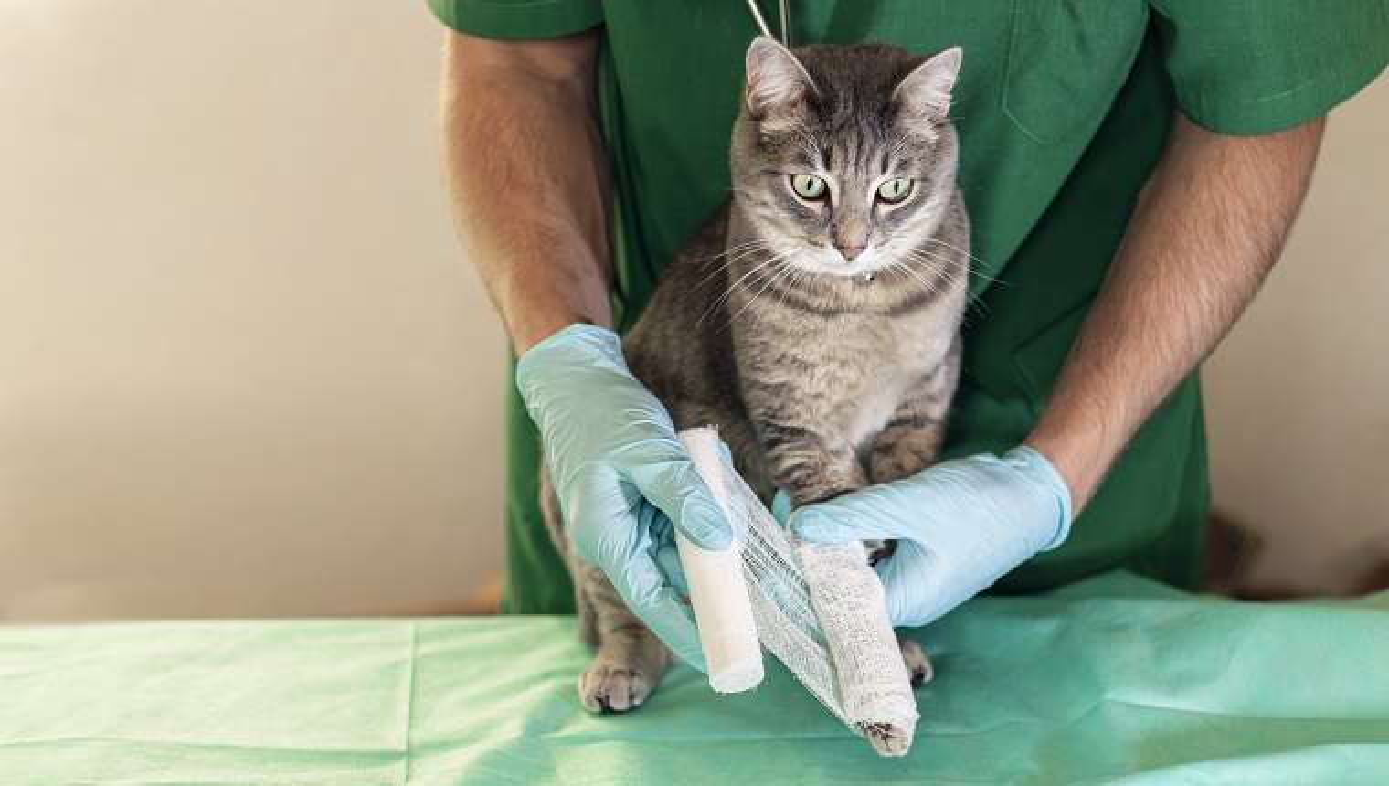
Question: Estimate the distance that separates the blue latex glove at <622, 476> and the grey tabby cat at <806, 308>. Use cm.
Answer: 12.6

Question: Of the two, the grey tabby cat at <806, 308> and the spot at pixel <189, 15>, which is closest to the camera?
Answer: grey tabby cat at <806, 308>

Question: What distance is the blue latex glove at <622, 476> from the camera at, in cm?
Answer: 80.6

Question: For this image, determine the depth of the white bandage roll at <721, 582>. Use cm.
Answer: 75.3

